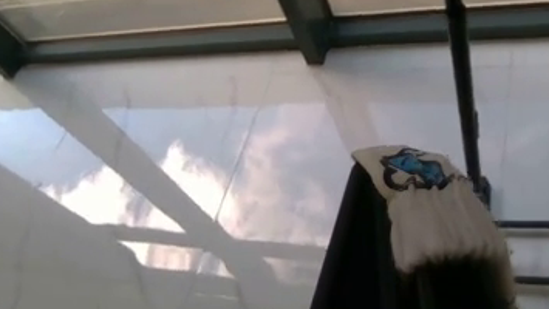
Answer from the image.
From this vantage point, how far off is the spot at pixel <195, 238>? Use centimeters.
137.6 centimeters
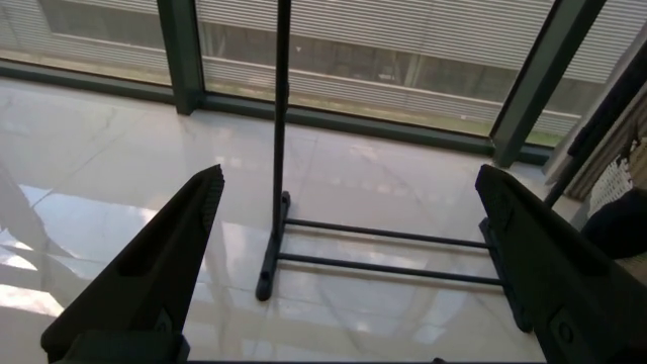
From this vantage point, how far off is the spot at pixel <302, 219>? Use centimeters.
105.8 centimeters
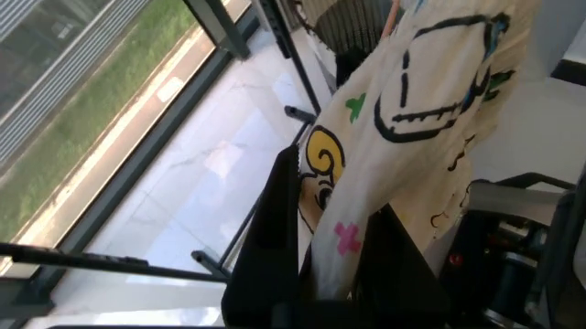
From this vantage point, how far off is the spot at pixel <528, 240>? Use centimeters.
71.7 centimeters
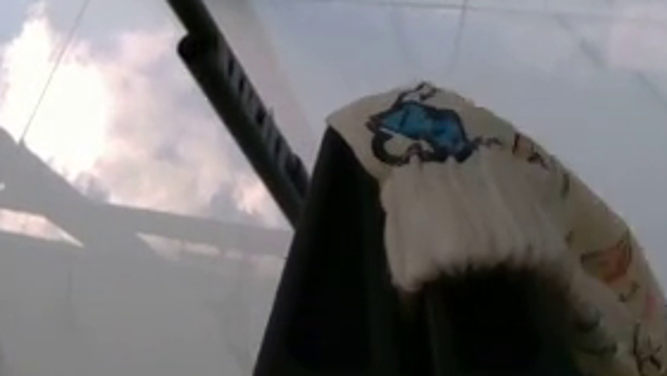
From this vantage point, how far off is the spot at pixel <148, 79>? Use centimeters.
135.8 centimeters
